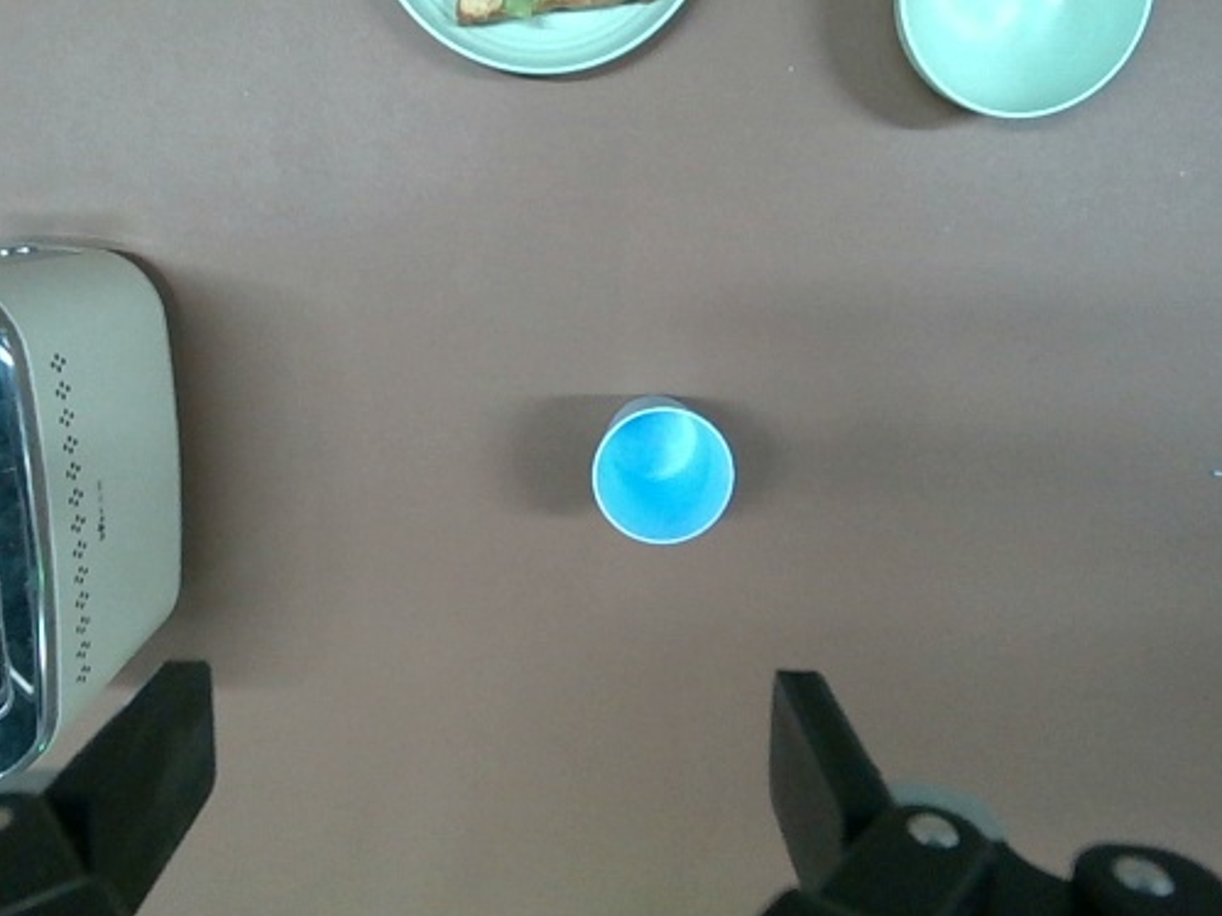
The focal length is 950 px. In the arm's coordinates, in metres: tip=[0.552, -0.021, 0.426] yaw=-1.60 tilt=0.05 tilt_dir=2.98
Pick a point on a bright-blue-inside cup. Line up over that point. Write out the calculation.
Bright-blue-inside cup: pixel (662, 473)
Where the gripper would land: (542, 369)
Gap right in the image: about 0.074 m
Gap up in the image: about -0.065 m
Image right, in the arm's axes = (cos(yaw), sin(yaw)) = (cos(-1.60), sin(-1.60)) = (-0.029, -1.000)
Image up, in the arm's axes = (-sin(yaw), cos(yaw)) = (1.000, -0.029)
Move = gap right * image right + gap up * image up = 0.074 * (-0.029, -1.000) + (-0.065) * (1.000, -0.029) = (-0.067, -0.072) m
Target = tip + move = (0.552, -0.021) + (-0.067, -0.072) = (0.485, -0.093) m
Distance to move = sqrt((-0.067)^2 + (-0.072)^2) = 0.098 m
Already lined up (within 0.02 m)? 0.098 >= 0.02, so no
